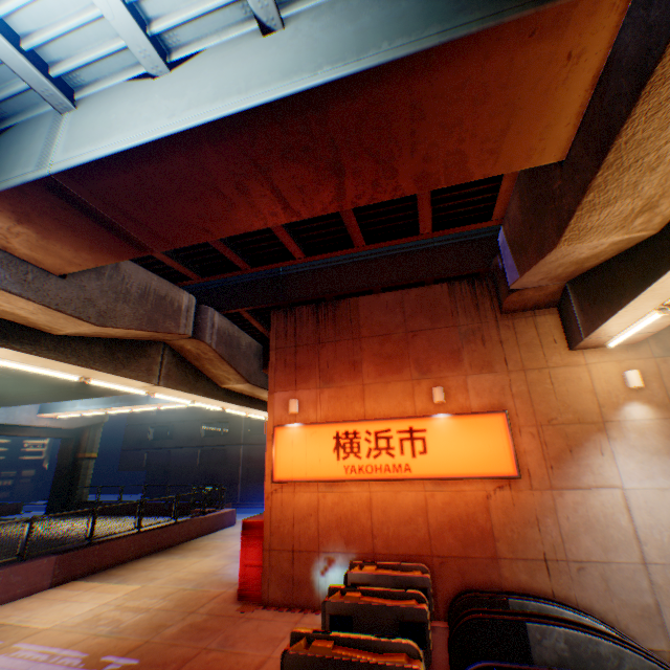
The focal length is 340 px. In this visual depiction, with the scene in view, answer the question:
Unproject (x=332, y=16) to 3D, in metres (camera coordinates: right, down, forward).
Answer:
(-0.03, -3.93, 4.13)

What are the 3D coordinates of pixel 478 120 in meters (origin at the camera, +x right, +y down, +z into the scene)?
(1.84, -2.73, 4.27)

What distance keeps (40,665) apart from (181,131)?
33.8 ft

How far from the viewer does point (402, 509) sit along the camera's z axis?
896 centimetres

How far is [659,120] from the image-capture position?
3439 millimetres

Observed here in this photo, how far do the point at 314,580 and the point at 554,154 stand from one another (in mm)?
10758

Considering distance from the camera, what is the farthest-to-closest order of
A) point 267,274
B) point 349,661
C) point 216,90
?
point 267,274 > point 349,661 > point 216,90

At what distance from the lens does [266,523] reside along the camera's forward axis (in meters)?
9.84

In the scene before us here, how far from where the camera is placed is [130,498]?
138 feet

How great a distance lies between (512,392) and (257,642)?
849cm

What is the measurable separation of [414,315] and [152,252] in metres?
7.38

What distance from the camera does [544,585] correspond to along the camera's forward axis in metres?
7.66

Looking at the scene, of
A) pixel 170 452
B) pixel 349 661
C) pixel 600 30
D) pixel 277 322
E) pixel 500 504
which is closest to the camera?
pixel 600 30

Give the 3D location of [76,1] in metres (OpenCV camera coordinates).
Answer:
(-3.30, -4.27, 4.29)

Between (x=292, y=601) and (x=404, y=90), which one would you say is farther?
(x=292, y=601)

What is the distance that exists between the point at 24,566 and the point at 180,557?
17.3 feet

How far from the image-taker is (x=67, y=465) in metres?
29.1

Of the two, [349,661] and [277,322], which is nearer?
[349,661]

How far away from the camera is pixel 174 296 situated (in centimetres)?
1056

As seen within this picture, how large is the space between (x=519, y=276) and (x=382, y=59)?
18.4 ft

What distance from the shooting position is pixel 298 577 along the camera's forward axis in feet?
30.0

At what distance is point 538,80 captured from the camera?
383 cm

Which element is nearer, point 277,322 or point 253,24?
point 253,24
